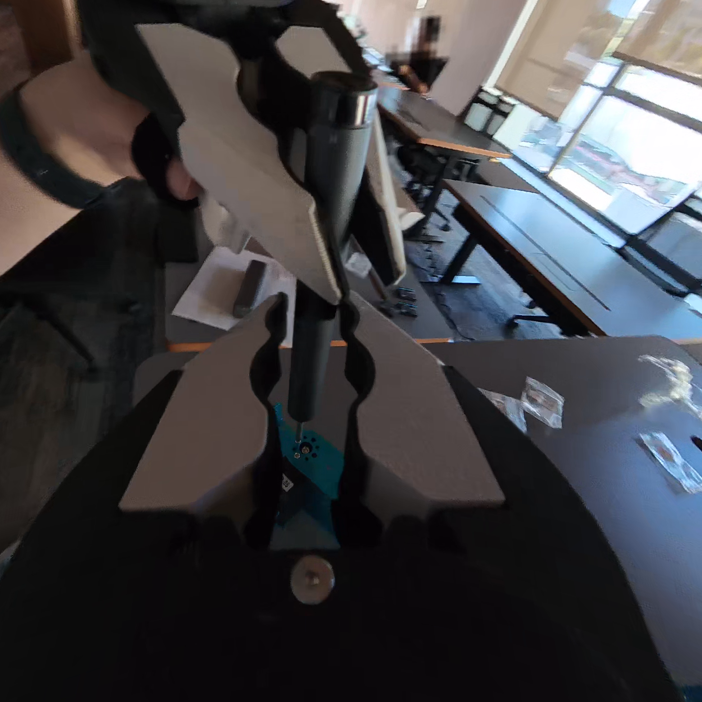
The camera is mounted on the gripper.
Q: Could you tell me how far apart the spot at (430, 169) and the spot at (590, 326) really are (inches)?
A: Just about 63.5 in.
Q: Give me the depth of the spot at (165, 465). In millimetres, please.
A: 69 mm from the camera.
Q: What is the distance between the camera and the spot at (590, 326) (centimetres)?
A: Somewhere near 143.2 cm.
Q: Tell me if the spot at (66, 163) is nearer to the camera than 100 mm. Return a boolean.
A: false
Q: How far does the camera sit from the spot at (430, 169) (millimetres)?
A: Somewhere near 2484 mm.
